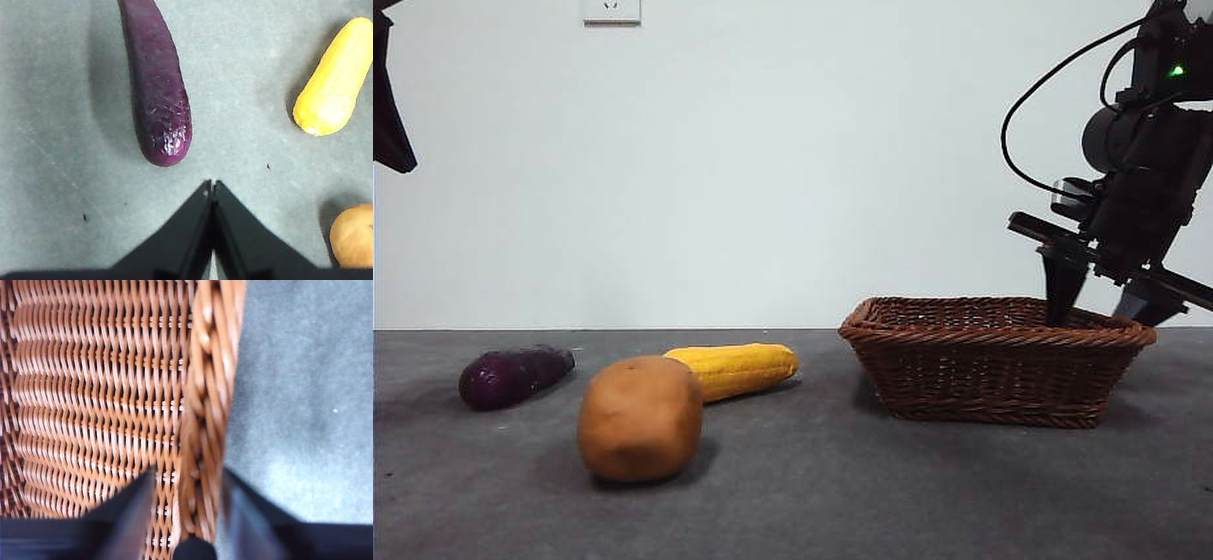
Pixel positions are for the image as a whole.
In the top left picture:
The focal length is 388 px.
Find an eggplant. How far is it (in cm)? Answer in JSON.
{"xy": [155, 72], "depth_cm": 28.4}
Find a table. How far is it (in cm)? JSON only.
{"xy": [18, 80], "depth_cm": 28.9}
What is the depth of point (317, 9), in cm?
39.3
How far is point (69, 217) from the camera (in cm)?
27.0
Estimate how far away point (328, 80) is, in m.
0.325
